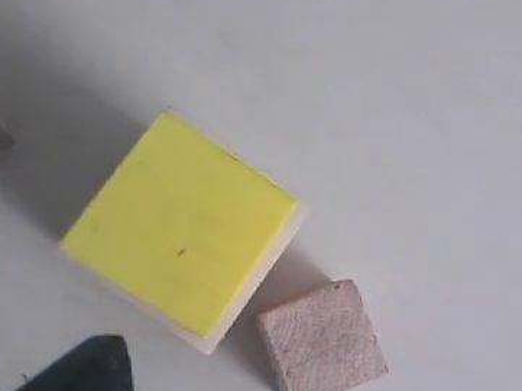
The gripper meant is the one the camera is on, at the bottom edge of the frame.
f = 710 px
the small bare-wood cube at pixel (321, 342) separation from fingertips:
9.0 inches.
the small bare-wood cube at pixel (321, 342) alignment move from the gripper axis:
Left: 0.6 inches, down: 4.7 inches.
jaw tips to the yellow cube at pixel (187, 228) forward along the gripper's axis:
5.2 inches.
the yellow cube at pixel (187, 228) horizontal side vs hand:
Left.
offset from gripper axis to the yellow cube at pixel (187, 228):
Left: 2.4 inches, down: 1.2 inches.
